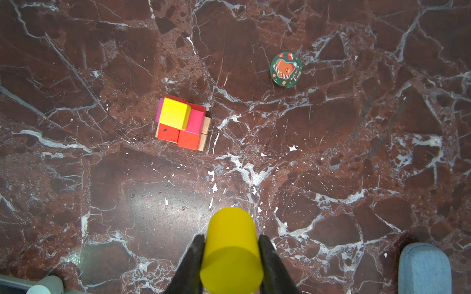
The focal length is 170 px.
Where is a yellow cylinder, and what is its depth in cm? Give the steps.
Location: (231, 274)
Edges: (204, 250), (258, 250)
Span in the image = 258 - 204 = 54 px
Real span: about 2.6 cm
Depth = focal length * real span / span in the image = 170 * 2.6 / 54 = 8.2 cm
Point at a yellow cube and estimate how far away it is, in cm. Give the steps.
Location: (175, 110)
Edges: (161, 110), (188, 118)
Span in the image = sqrt((188 - 161)^2 + (118 - 110)^2) = 28 px
Real span: about 3.3 cm
Depth = focal length * real span / span in the image = 170 * 3.3 / 28 = 20.0 cm
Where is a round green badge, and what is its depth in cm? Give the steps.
Location: (285, 67)
Edges: (271, 64), (301, 74)
Span in the image = sqrt((301 - 271)^2 + (74 - 64)^2) = 32 px
Real span: about 4.8 cm
Depth = focal length * real span / span in the image = 170 * 4.8 / 32 = 25.5 cm
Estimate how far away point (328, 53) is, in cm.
26.2
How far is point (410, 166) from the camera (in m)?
0.279
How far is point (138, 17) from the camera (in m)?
0.254
